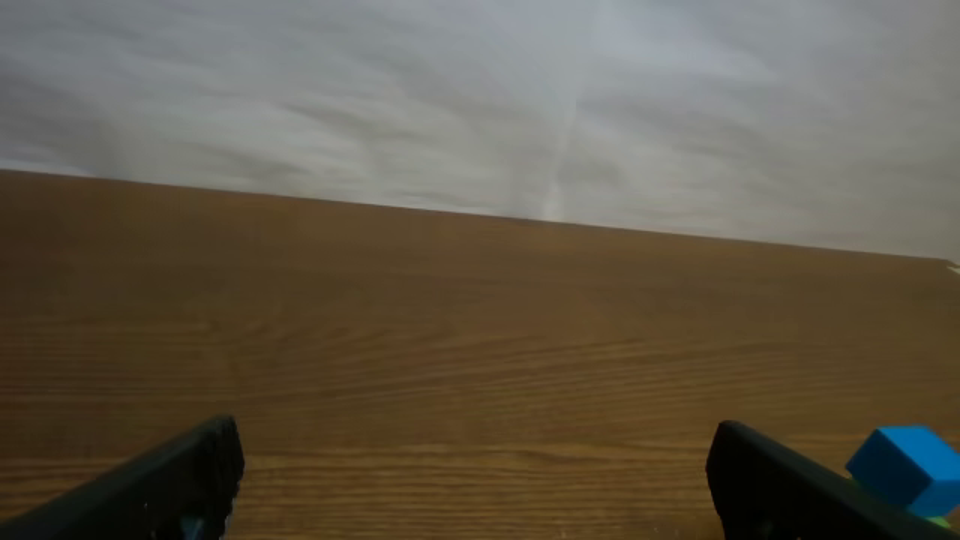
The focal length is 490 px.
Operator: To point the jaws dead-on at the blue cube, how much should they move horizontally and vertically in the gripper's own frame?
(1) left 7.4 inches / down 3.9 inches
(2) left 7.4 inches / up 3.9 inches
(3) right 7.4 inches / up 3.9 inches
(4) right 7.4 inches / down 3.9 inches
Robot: 4
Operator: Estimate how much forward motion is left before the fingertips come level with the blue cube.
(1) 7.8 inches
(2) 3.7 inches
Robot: 2
